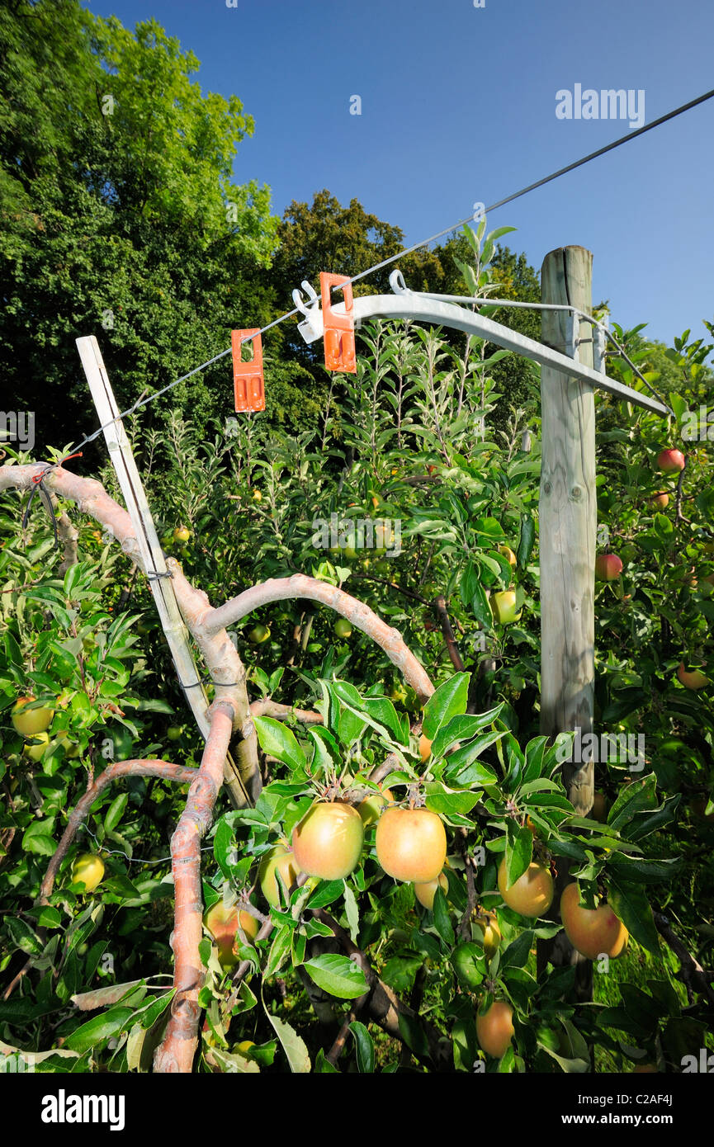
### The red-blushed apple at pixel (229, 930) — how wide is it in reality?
About 6.2 cm.

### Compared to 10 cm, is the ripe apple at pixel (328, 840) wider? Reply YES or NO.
NO

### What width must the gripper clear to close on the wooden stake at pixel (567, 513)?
Around 7.9 cm, I'd say.

